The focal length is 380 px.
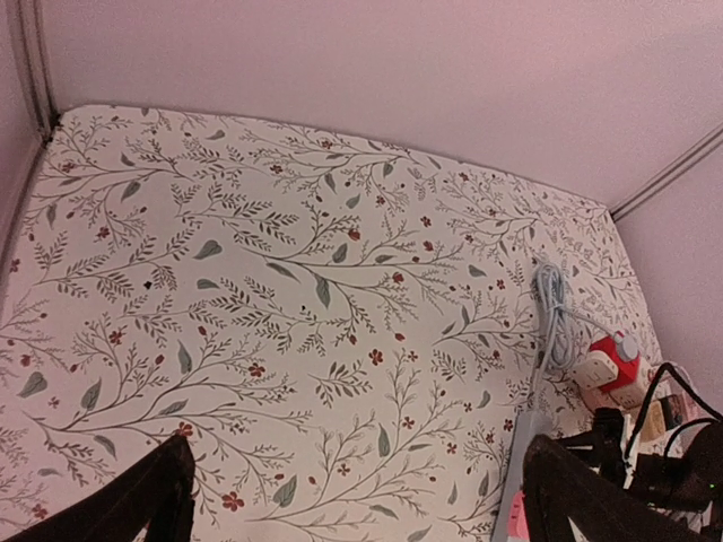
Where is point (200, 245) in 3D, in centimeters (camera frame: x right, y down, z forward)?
(-16.4, -2.1, 38.1)

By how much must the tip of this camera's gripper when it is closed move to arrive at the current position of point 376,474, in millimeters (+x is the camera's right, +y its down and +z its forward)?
(19, 155, 252)

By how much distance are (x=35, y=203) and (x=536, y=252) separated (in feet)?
2.345

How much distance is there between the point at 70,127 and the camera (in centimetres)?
37.2

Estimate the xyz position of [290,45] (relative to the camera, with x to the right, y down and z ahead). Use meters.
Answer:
(-0.078, -0.258, 0.398)

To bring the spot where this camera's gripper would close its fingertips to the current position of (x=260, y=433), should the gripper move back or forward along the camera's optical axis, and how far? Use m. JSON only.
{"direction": "forward", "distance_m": 0.230}

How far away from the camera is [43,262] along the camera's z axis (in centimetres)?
30.0

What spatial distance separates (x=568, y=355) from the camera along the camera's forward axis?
52.8cm

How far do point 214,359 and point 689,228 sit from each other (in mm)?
983

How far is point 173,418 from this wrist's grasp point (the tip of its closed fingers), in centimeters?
27.4

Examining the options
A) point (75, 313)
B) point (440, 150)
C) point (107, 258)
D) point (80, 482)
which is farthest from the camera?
point (440, 150)

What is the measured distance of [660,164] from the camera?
0.680 m

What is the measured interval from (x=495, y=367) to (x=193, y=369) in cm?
35.5

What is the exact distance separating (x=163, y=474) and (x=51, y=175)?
43.0 cm

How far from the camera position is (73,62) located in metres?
0.336

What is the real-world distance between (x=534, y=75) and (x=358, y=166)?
293 millimetres

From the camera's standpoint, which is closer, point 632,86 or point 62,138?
point 62,138

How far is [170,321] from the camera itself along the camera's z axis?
0.334 metres

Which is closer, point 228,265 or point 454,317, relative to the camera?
point 228,265

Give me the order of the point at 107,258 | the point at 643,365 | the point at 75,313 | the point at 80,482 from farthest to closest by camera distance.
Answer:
the point at 643,365, the point at 107,258, the point at 75,313, the point at 80,482

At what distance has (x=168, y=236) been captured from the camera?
37.1 centimetres

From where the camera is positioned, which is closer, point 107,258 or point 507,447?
point 107,258

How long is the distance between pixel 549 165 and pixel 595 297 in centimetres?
26.8

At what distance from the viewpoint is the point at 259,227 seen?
41.9 cm

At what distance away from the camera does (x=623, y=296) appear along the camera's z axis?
26.60 inches

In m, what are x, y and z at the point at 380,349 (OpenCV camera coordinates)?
(0.025, 0.091, 0.411)

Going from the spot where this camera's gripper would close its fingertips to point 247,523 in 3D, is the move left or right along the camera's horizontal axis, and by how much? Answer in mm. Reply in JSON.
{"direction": "left", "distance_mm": 97}
